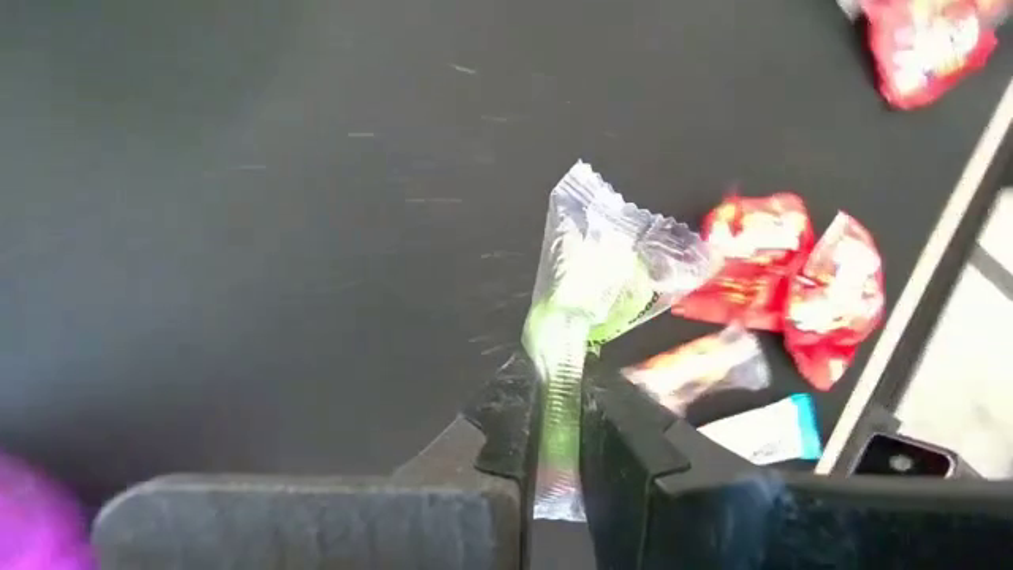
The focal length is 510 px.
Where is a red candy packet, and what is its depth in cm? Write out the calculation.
Position in the image: (834, 295)
Endpoints: (794, 358), (874, 246)
Span in pixels = √((874 − 794)² + (358 − 246)²) = 138 px
Real span ≈ 7.1 cm
Distance = focal length × real span / span in pixels = 510 × 7.1 / 138 = 26.2 cm
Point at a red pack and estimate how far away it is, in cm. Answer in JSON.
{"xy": [934, 41], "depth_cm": 29.0}
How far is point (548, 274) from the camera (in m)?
0.112
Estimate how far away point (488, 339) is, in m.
0.243
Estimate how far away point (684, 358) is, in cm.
25.7
